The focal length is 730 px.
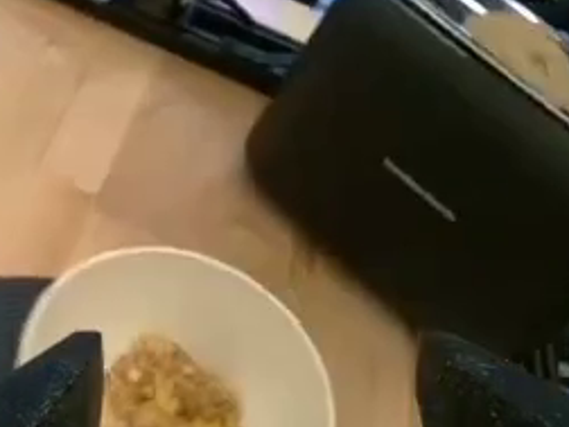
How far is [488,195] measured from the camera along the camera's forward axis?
0.451 metres

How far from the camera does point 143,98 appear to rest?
56.5 cm

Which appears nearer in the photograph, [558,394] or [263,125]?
[558,394]

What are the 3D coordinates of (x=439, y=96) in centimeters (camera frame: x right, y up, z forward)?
(8.8, 6.8, 44.1)

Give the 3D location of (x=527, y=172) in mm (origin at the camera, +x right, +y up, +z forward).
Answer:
(135, 23, 434)

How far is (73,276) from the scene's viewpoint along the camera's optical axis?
0.338 metres

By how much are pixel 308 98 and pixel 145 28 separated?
196 millimetres

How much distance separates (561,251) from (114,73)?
0.346 m

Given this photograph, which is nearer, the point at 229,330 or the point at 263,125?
the point at 229,330

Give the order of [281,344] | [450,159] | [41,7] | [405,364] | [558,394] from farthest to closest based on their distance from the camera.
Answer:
[41,7] → [405,364] → [450,159] → [281,344] → [558,394]

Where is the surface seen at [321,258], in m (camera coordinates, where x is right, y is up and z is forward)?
(0.025, -0.033, 0.538)

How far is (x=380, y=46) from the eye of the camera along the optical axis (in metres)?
0.447

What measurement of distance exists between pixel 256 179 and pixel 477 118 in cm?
17.2

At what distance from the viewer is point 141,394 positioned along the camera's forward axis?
37.8cm

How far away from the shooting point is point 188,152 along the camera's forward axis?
548mm

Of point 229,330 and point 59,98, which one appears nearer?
point 229,330

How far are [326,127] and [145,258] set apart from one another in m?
0.171

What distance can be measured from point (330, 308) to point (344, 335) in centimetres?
2.1

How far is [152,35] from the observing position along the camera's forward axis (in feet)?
2.010

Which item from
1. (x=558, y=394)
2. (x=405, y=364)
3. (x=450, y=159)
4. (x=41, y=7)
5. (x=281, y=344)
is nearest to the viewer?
(x=558, y=394)

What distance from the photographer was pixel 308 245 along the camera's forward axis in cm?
54.0

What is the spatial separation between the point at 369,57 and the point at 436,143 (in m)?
0.066

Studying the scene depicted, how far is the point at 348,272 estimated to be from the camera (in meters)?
0.541
